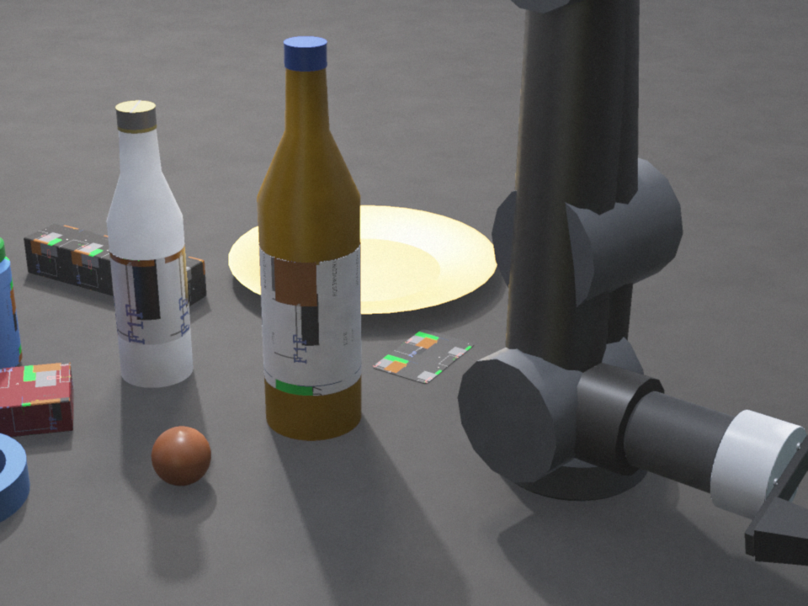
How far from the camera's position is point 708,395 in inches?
41.75

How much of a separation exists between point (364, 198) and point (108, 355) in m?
0.44

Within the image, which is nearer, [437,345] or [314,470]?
[314,470]

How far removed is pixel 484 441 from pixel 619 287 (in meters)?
0.14

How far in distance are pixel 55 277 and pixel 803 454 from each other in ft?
2.45

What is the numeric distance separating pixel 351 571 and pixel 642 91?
3.887 ft

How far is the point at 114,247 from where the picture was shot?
101.6 cm

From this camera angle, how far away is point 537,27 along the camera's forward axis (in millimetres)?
815

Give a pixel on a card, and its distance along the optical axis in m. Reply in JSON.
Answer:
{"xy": [423, 356], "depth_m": 1.114}

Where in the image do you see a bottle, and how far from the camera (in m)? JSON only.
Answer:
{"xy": [147, 258], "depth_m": 1.012}

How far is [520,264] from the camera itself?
860 mm

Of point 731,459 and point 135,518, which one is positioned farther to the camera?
point 135,518

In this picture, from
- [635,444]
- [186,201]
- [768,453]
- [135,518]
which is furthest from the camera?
[186,201]

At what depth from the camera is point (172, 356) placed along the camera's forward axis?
105.6cm

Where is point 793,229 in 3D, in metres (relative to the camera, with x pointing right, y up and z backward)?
(0.420, 0.080, -1.388)

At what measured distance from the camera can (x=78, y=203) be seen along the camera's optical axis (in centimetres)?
143.5

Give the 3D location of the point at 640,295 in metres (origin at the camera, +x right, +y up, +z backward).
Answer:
(0.227, 0.008, -1.234)

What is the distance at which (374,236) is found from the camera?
134.4cm

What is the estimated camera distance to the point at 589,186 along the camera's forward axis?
829 mm
